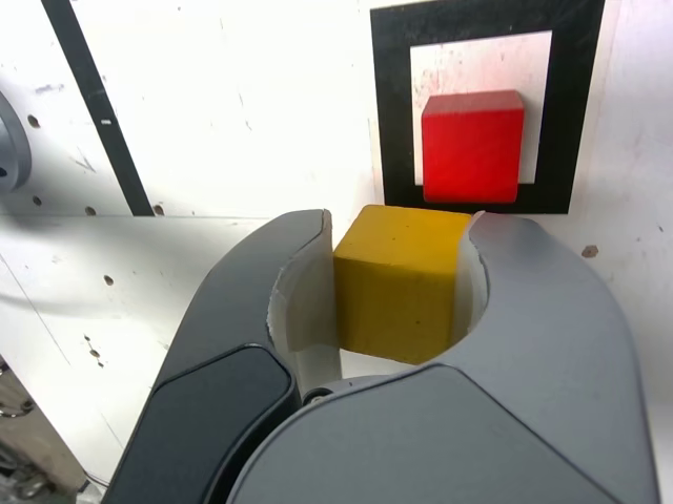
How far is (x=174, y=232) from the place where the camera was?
0.301 m

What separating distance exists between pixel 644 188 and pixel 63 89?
1.119 ft

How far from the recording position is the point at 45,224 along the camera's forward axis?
1.102ft

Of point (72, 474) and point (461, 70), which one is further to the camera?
point (72, 474)

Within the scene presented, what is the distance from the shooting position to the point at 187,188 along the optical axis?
27.7 cm

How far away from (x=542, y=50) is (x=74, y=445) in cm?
68.4

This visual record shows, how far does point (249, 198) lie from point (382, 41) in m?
0.124

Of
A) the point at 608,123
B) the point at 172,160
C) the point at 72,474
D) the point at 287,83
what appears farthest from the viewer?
the point at 72,474

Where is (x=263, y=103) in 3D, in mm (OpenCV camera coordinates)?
(-39, -84, 231)

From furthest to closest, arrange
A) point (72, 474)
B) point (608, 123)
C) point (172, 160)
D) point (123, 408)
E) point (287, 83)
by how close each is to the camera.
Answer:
point (72, 474)
point (123, 408)
point (172, 160)
point (287, 83)
point (608, 123)

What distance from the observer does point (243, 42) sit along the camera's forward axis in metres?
0.216

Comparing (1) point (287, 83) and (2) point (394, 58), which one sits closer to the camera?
(2) point (394, 58)

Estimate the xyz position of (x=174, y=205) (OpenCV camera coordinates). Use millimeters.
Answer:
(-112, -33, 288)

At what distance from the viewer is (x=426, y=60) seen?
197mm

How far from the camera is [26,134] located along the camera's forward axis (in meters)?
0.291

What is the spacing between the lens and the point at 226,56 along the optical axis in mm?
222

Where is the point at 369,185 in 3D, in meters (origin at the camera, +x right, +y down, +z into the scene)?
(0.021, -0.039, 0.239)

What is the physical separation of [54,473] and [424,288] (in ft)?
10.890

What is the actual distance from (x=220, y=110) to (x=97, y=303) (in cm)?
24.0

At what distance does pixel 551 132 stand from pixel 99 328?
407 mm

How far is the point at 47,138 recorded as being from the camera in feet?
0.943

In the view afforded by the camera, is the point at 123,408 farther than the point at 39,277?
Yes

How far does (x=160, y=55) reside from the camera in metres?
0.232
